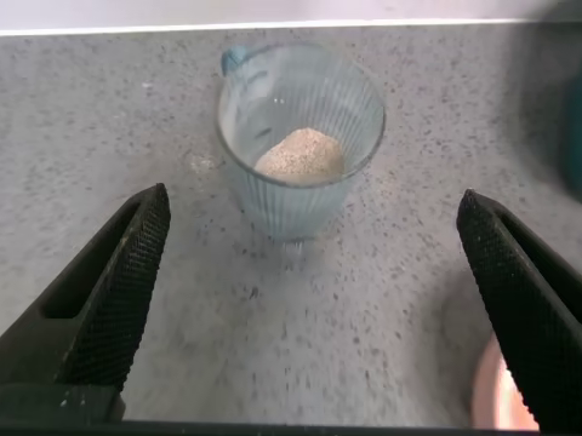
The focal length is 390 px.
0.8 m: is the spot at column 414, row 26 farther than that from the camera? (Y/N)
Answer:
N
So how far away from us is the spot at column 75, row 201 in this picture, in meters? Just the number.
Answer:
0.282
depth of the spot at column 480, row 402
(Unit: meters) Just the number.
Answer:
0.209
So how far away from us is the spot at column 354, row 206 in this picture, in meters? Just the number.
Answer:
0.294
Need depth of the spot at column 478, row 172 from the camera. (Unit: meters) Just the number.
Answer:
0.309
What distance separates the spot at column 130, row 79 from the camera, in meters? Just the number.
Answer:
0.321
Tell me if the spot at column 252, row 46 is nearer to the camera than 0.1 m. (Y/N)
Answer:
N
